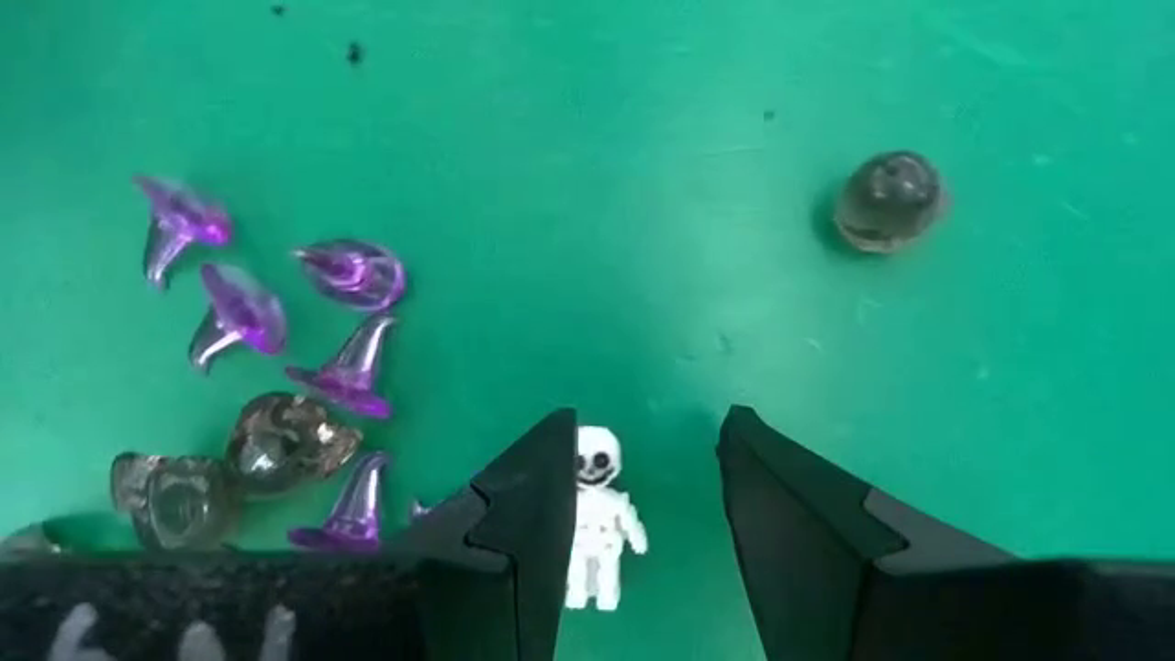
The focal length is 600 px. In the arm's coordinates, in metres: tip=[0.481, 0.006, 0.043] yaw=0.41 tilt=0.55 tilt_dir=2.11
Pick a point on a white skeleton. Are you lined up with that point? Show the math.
White skeleton: at (597, 515)
Going straight down, the gripper lands at: (643, 435)
Offset right in the image ≈ -0.010 m
Offset up in the image ≈ -0.015 m
Image right, in the arm's axes = (cos(yaw), sin(yaw)) = (cos(0.41), sin(0.41)) = (0.917, 0.399)
Image up, in the arm's axes = (-sin(yaw), cos(yaw)) = (-0.399, 0.917)
Move = offset right × image right + offset up × image up = -0.010 × (0.917, 0.399) + (-0.015) × (-0.399, 0.917) = (-0.003, -0.018) m
New position = tip + move = (0.481, 0.006) + (-0.003, -0.018) = (0.478, -0.012) m
Distance to move = √((-0.003)² + (-0.018)²) = 0.018 m
Lined up (within 0.02 m)? 0.018 < 0.02, so yes
